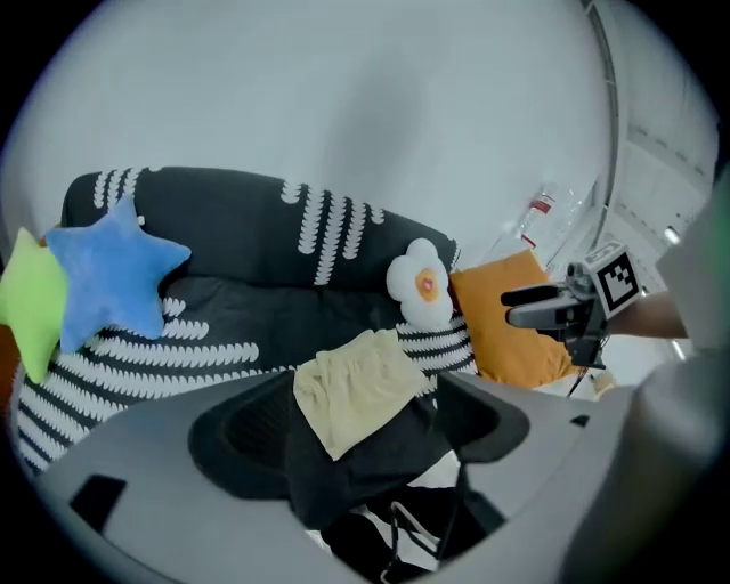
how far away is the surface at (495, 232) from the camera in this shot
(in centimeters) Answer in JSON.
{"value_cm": 83.4}
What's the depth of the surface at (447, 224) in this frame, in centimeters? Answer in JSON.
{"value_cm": 69.6}
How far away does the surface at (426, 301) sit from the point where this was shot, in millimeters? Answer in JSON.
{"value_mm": 595}
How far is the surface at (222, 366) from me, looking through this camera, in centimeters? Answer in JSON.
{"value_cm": 26.1}
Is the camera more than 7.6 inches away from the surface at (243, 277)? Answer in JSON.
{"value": true}
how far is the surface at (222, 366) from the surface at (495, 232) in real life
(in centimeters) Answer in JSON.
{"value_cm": 126.7}
